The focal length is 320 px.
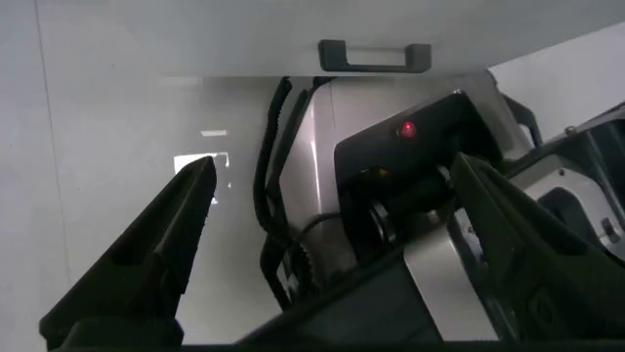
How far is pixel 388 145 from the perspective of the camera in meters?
0.499

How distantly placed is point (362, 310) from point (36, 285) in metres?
0.629

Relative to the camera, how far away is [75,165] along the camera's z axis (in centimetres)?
60.1

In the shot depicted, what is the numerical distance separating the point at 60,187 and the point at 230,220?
1.052ft

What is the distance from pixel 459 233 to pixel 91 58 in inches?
26.88

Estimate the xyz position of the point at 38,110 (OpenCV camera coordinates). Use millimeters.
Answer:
(-496, -132, 578)

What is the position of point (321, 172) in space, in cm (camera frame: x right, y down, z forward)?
(1.5, -1.5, 46.0)

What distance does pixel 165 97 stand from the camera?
632 millimetres

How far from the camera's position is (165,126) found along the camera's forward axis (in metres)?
0.637

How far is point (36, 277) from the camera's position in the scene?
58.1cm

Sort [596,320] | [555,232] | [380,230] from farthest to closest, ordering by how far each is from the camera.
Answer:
[380,230]
[555,232]
[596,320]

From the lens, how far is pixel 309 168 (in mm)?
459

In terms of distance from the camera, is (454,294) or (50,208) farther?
(50,208)

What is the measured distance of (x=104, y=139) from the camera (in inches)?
24.08

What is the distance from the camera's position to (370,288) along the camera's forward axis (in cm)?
27.9

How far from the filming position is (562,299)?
73 millimetres

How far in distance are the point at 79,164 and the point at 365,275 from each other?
59.5 centimetres

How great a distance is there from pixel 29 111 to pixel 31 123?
21 mm

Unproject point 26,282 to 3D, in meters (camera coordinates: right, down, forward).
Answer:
(-0.516, 0.179, 0.578)

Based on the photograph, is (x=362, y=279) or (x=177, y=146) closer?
(x=362, y=279)

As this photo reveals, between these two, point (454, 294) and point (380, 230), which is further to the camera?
point (380, 230)

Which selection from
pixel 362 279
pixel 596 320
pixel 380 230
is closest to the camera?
pixel 596 320

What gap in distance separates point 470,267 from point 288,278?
0.275 metres
